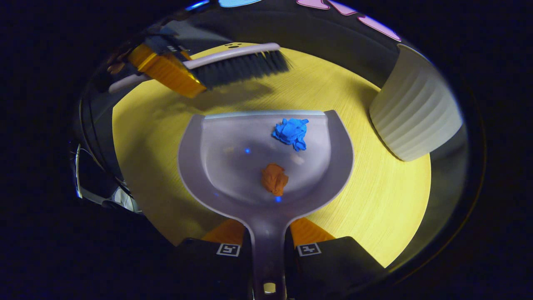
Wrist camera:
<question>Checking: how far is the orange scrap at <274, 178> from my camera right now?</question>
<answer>14.3 centimeters</answer>
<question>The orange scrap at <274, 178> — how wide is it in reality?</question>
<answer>3.3 centimeters</answer>
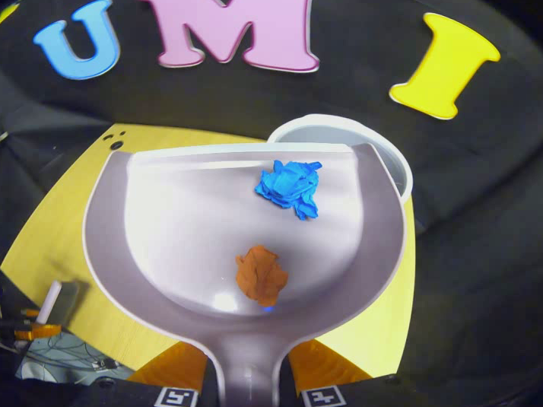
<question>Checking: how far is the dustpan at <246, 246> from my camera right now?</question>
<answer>15.5 centimeters</answer>
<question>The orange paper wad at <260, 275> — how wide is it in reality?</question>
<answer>3.6 centimeters</answer>
